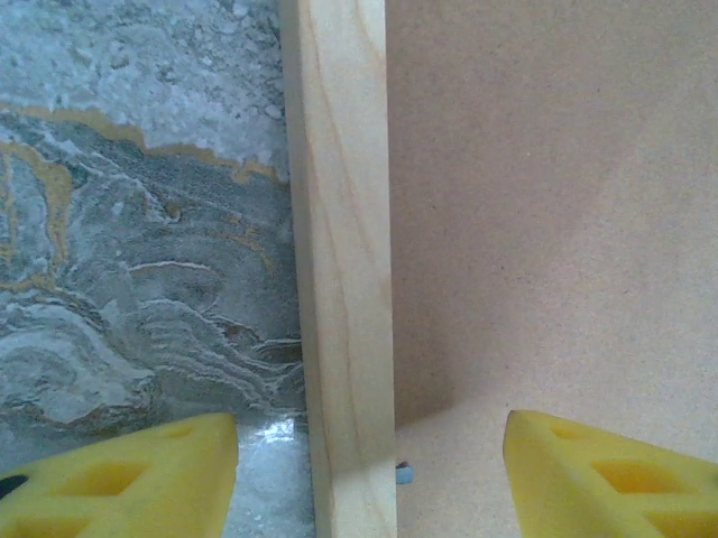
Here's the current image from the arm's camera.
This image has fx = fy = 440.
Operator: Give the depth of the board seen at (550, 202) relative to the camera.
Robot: 113 mm
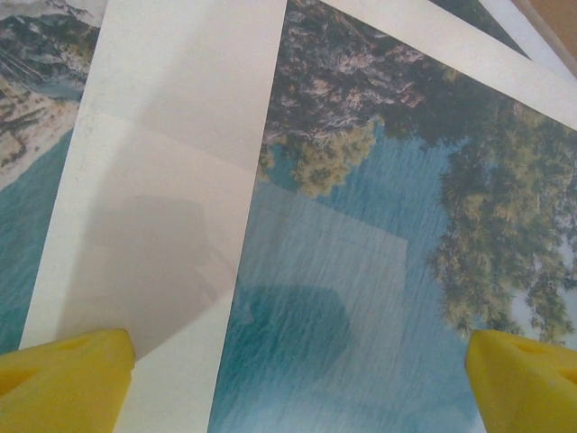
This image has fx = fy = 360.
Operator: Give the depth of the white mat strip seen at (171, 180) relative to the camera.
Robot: 101 mm
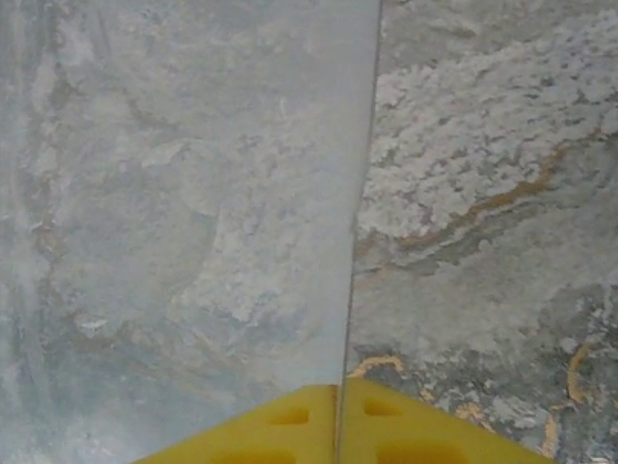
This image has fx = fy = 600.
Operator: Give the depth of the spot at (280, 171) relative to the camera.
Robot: 142 mm
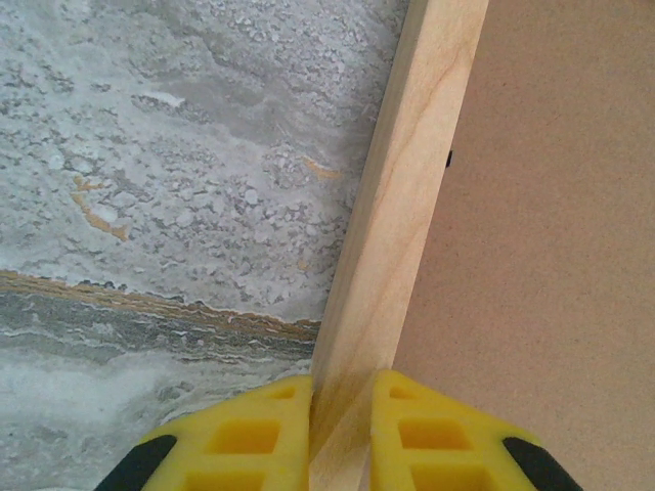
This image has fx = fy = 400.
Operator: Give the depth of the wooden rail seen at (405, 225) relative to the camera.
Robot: 94 mm
